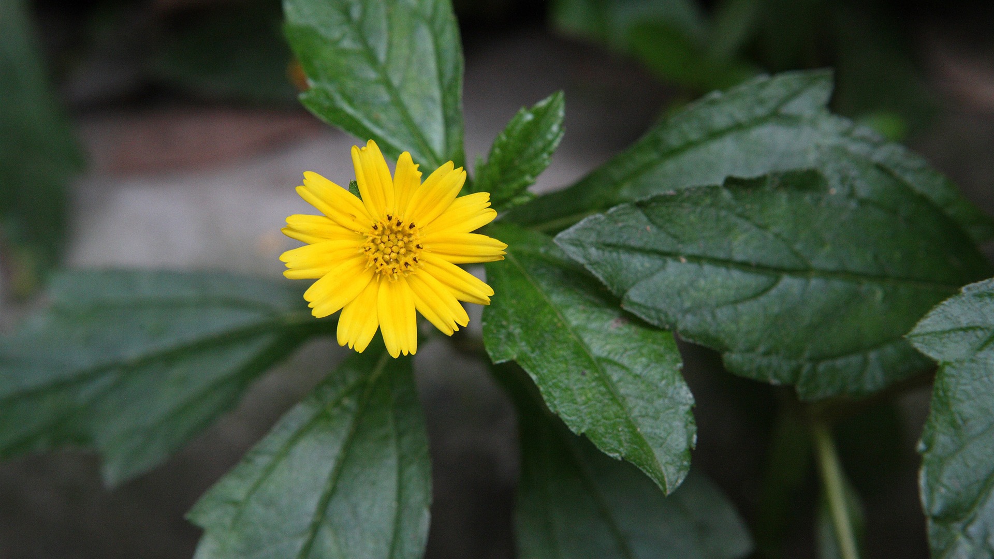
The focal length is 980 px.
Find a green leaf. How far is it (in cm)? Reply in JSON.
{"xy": [590, 357], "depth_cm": 10.6}
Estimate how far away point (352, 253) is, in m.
0.109
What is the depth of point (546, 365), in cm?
10.5
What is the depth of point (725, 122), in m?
0.126
